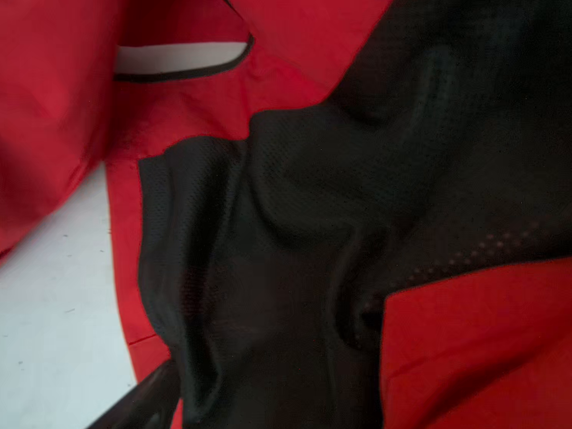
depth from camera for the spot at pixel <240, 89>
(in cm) It's 20.8 cm away.
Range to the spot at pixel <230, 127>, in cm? Somewhere near 20.3 cm.
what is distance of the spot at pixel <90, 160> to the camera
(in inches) Roughly 6.4 in from the viewpoint.
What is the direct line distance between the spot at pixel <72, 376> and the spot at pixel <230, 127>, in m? Around 0.200 m.
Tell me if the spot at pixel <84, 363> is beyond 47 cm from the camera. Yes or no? no
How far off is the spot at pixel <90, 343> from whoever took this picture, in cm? About 19.2 cm from the camera.
